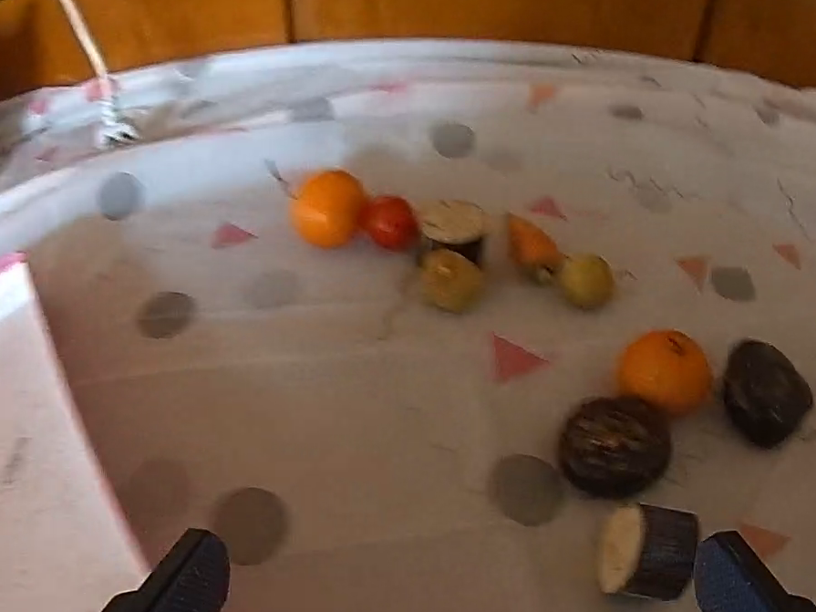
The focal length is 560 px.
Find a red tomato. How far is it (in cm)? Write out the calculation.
Pixel: (390, 222)
Endpoints: (390, 195), (390, 251)
Size in the image = 251 − 195 = 56 px
Real size ≈ 2.9 cm
Depth = focal length × real size ÷ size in the image = 560 × 2.9 ÷ 56 = 29.0 cm
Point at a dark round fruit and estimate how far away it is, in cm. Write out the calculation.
Pixel: (614, 445)
Endpoints: (614, 396), (614, 500)
Size in the image = 500 − 396 = 104 px
Real size ≈ 4.0 cm
Depth = focal length × real size ÷ size in the image = 560 × 4.0 ÷ 104 = 21.5 cm
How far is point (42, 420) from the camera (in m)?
0.202
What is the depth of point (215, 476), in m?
0.200
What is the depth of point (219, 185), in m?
0.314
